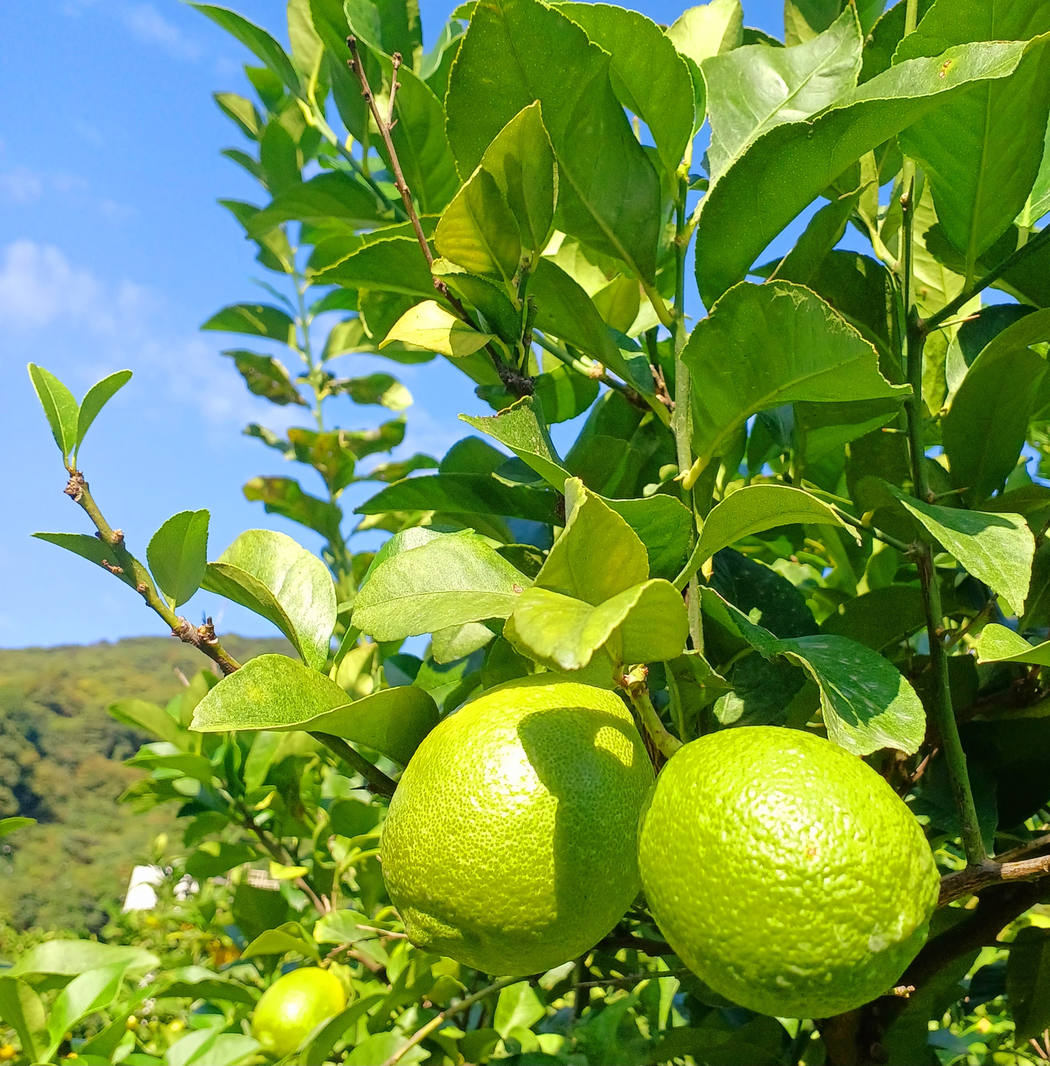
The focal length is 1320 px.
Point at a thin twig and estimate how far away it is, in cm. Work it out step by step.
Position in the image: (928, 563)
Opposite edges: (906, 190), (975, 867)
Apparent span = sqrt((975 - 906)**2 + (867 - 190)**2) = 681 px
Actual span ~ 18.1 cm
Distance from the camera = focal length * actual span / apparent span = 1320 * 18.1 / 681 = 35.1 cm
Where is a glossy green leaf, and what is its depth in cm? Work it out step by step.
Position in the image: (824, 157)
Opposite edges: (696, 249), (1016, 41)
Apparent span = sqrt((1016 - 696)**2 + (249 - 41)**2) = 382 px
Actual span ~ 9.4 cm
Distance from the camera = focal length * actual span / apparent span = 1320 * 9.4 / 382 = 32.5 cm
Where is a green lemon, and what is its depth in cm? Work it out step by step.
Position in the image: (518, 827)
Opposite edges: (452, 957), (589, 687)
Apparent span = sqrt((589 - 452)**2 + (957 - 687)**2) = 303 px
Actual span ~ 6.7 cm
Distance from the camera = focal length * actual span / apparent span = 1320 * 6.7 / 303 = 29.2 cm
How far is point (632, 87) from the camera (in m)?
0.356
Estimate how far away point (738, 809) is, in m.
0.270
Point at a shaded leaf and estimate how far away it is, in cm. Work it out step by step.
Position in the image: (315, 708)
Opposite edges: (209, 693), (435, 723)
Apparent span = sqrt((435 - 209)**2 + (723 - 693)**2) = 228 px
Actual span ~ 5.4 cm
Distance from the camera = focal length * actual span / apparent span = 1320 * 5.4 / 228 = 31.3 cm
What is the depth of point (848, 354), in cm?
29.0
